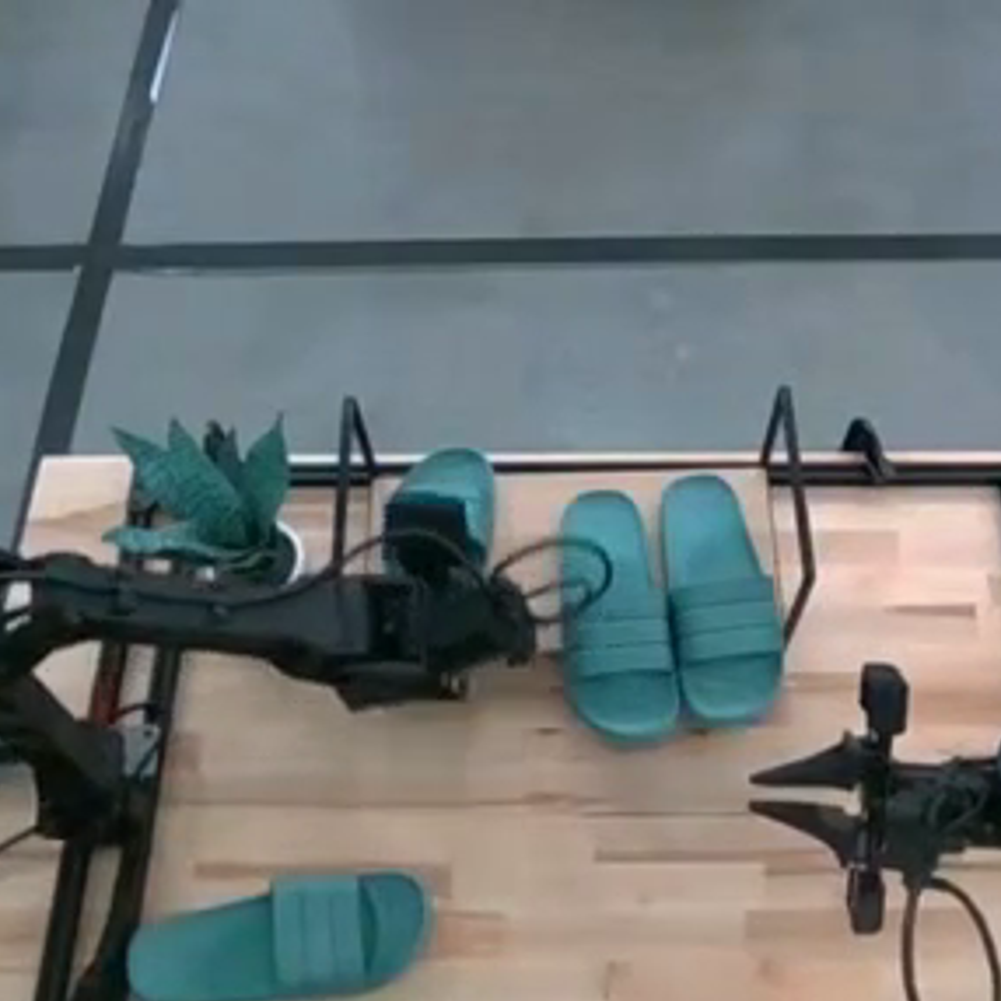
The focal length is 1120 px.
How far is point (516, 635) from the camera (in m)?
0.82
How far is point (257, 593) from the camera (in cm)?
75.3
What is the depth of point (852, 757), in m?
0.75
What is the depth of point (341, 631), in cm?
76.7
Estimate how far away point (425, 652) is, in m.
0.80
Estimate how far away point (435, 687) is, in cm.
96.4
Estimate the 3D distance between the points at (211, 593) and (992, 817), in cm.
53.9
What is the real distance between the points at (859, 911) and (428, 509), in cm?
44.2
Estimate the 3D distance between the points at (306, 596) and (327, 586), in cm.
1.8
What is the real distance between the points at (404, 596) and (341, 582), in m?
0.05
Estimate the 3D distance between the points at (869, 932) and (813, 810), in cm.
9.1
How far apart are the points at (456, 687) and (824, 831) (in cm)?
34.4
